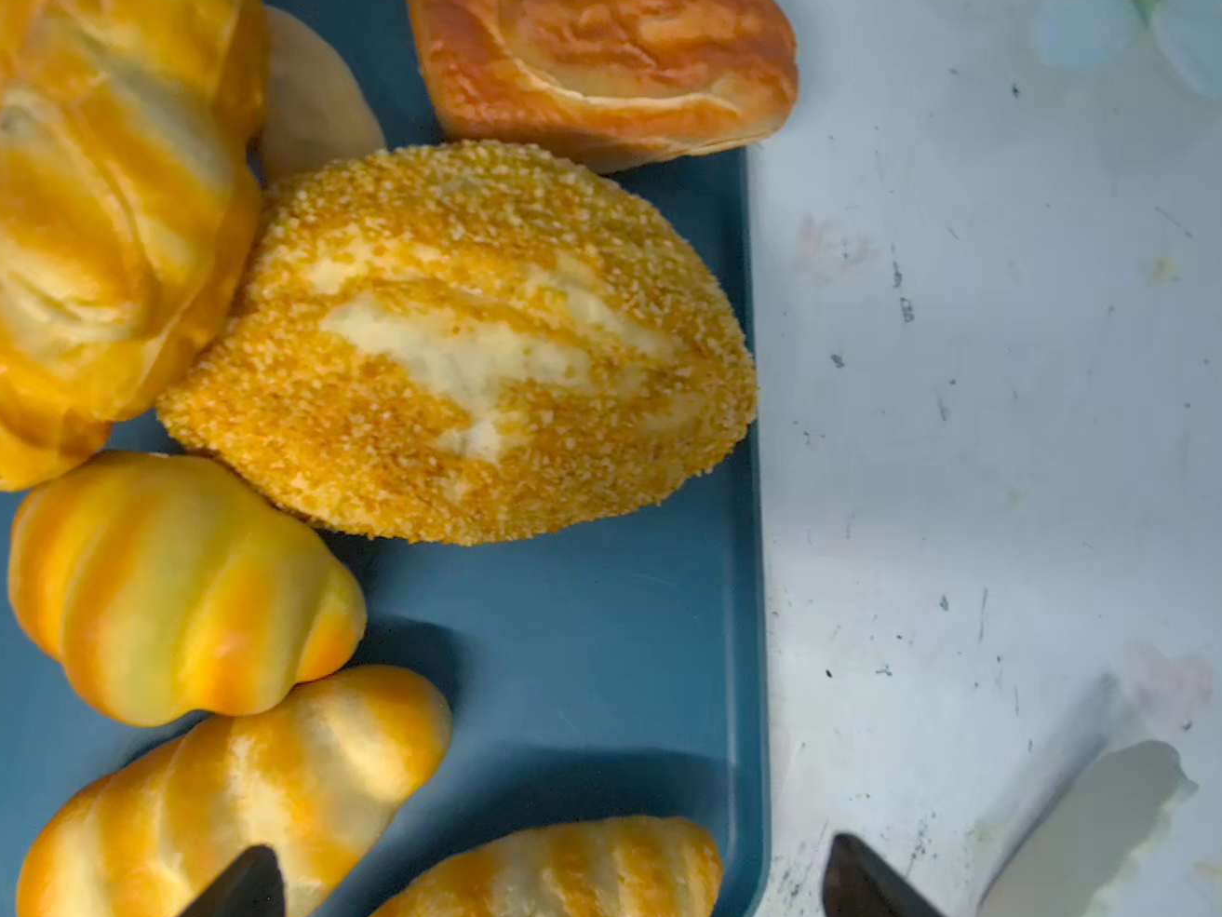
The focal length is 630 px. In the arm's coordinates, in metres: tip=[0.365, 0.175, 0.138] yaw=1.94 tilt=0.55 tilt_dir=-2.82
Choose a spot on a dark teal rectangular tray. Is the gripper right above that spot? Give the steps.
Dark teal rectangular tray: at (582, 666)
Where the gripper would land: (525, 706)
Error right in the picture ≈ 0.020 m
Error up in the picture ≈ 0.013 m
Picture right, in the arm's axes = (cos(yaw), sin(yaw)) = (cos(1.94), sin(1.94)) = (-0.361, 0.933)
Picture up, in the arm's axes = (-sin(yaw), cos(yaw)) = (-0.933, -0.361)
Move = error right × picture right + error up × picture up = 0.020 × (-0.361, 0.933) + 0.013 × (-0.933, -0.361) = (-0.019, 0.014) m
New position = tip + move = (0.365, 0.175) + (-0.019, 0.014) = (0.346, 0.189) m
Length of the move = √((-0.019)² + 0.014²) = 0.024 m
Lined up (within 0.02 m)? 0.024 ≥ 0.02, so no
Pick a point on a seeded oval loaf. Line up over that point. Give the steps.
Seeded oval loaf: at (465, 344)
Where the gripper would land: (525, 706)
Error right in the picture ≈ -0.014 m
Error up in the picture ≈ 0.091 m
Picture right, in the arm's axes = (cos(yaw), sin(yaw)) = (cos(1.94), sin(1.94)) = (-0.361, 0.933)
Picture up, in the arm's axes = (-sin(yaw), cos(yaw)) = (-0.933, -0.361)
Move = error right × picture right + error up × picture up = -0.014 × (-0.361, 0.933) + 0.091 × (-0.933, -0.361) = (-0.080, -0.046) m
New position = tip + move = (0.365, 0.175) + (-0.080, -0.046) = (0.285, 0.129) m
Length of the move = √((-0.080)² + (-0.046)²) = 0.092 m
Lined up to begin with (within 0.02 m)? 0.092 ≥ 0.02, so no
